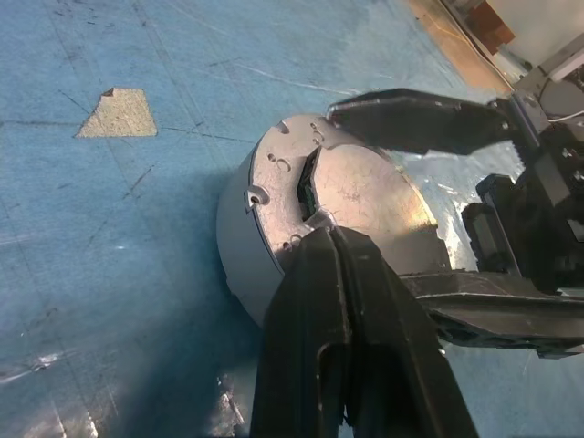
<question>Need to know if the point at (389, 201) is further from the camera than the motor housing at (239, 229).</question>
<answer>Yes.</answer>
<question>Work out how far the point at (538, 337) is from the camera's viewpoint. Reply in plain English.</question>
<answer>Depth: 94mm.</answer>
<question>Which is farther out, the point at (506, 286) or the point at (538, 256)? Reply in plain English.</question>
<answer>The point at (538, 256) is further away.</answer>
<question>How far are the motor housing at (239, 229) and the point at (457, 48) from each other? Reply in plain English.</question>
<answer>roughly 742mm</answer>
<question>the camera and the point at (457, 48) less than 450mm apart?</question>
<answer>No.</answer>
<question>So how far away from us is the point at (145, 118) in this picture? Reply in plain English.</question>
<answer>Its depth is about 141mm.</answer>
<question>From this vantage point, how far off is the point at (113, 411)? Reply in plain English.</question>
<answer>Estimated at 86mm.</answer>
